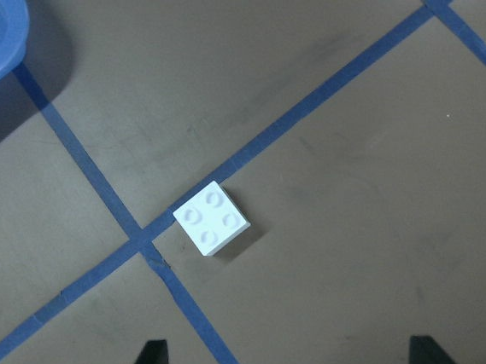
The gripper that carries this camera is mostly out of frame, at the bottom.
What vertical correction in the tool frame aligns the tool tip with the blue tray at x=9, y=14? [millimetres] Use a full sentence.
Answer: The up/down move of the end effector in its own frame that lines it up with the blue tray at x=9, y=14 is 166 mm up.
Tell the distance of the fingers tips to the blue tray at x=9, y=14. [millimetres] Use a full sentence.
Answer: The blue tray at x=9, y=14 is located 257 mm from the end effector's fingertips.
